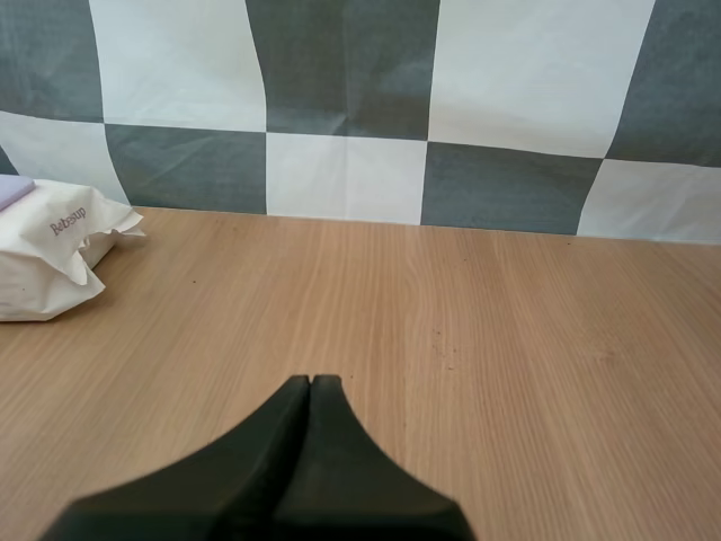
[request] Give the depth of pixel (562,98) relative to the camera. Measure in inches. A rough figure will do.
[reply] Pixel (562,98) sits about 14 inches away.
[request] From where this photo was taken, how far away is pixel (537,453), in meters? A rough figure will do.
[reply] Somewhere near 0.24 meters.
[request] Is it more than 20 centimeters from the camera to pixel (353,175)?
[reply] Yes
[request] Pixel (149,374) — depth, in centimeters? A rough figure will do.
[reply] 27 centimeters or so.
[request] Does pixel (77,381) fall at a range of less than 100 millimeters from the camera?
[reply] No
